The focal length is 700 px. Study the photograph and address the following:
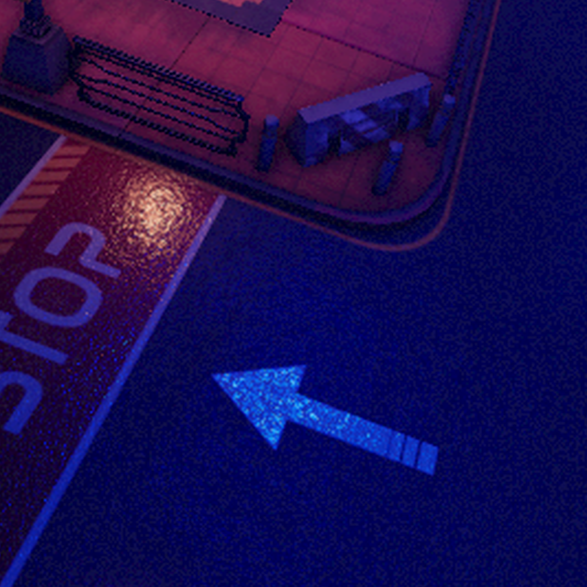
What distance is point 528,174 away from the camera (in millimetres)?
11848

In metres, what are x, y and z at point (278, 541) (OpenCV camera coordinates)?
(-0.12, 2.59, 8.37)

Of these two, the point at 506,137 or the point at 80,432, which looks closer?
the point at 80,432

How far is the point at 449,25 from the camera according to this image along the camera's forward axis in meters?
13.4

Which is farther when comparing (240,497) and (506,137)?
(506,137)

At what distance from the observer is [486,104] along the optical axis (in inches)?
497

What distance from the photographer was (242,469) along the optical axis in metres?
8.69

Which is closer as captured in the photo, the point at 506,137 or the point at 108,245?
the point at 108,245

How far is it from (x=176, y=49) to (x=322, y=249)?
4.55 m

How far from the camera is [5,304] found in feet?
30.3

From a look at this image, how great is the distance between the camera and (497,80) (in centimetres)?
1306

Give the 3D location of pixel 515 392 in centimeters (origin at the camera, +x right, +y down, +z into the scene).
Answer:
(302, 125, 970)

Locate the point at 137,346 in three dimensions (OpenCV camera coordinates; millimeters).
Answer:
(-1905, 562, 9231)

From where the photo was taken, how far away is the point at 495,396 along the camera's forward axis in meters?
9.62

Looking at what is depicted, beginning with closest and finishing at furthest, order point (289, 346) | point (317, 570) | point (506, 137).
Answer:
point (317, 570), point (289, 346), point (506, 137)

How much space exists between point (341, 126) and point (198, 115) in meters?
2.19

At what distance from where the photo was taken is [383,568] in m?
8.40

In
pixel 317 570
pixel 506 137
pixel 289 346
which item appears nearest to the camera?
pixel 317 570

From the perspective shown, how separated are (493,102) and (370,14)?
303 centimetres

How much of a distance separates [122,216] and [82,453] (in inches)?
129

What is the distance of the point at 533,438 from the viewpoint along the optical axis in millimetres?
9413

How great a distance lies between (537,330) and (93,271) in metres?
6.26

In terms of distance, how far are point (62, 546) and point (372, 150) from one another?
688cm
